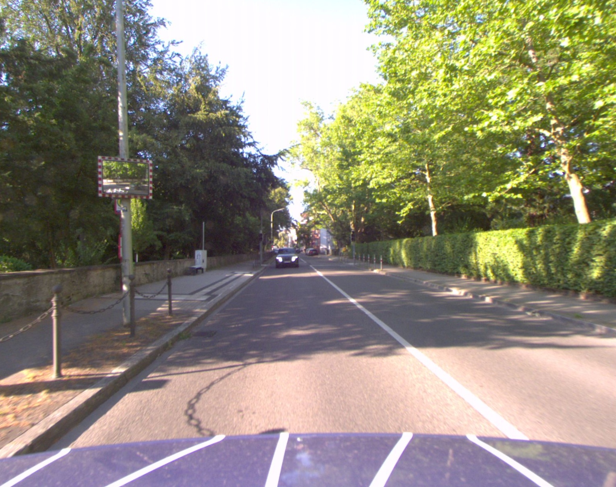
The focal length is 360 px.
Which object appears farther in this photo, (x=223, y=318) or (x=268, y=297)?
(x=268, y=297)

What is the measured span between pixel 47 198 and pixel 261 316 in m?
6.51

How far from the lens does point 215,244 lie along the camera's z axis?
133 feet

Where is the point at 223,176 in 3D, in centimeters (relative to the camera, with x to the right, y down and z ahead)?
(-634, -461, 2482)

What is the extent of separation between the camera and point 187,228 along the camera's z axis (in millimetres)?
24632

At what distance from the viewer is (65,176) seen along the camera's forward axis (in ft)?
29.6

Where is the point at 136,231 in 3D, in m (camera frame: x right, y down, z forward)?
(-9.38, -0.62, 18.38)

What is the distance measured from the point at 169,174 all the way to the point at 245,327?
1842 cm

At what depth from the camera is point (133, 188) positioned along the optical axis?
6.47m

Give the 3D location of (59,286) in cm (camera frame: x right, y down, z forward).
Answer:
(-619, 103, 831)

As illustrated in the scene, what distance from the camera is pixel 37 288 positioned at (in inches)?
297

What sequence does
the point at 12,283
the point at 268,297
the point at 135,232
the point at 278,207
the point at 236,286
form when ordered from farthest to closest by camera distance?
the point at 278,207
the point at 135,232
the point at 236,286
the point at 268,297
the point at 12,283

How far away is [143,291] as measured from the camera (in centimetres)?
1215

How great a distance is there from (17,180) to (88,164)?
9.64 ft

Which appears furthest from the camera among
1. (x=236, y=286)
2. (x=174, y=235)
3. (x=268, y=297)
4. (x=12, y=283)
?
(x=174, y=235)

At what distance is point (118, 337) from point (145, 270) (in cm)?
763

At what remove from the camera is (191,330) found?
23.8 ft

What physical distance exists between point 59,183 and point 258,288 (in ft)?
27.4

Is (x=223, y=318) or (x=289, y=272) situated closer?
(x=223, y=318)

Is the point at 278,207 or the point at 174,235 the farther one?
the point at 278,207

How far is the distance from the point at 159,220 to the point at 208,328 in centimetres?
1809

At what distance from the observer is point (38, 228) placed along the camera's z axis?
10.8m

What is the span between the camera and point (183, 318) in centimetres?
810
